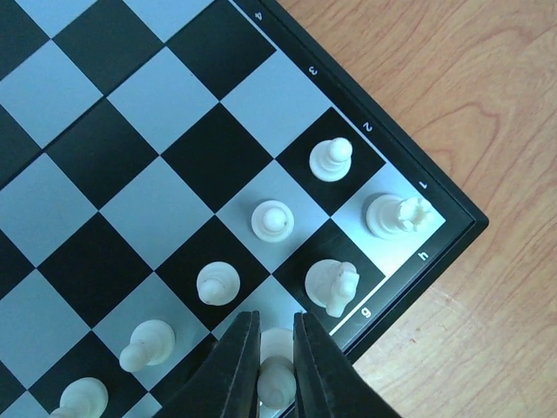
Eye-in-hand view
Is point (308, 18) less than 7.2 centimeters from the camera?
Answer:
no
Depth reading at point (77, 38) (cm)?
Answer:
13.4
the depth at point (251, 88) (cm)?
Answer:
13.5
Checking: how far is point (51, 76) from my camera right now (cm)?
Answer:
13.3
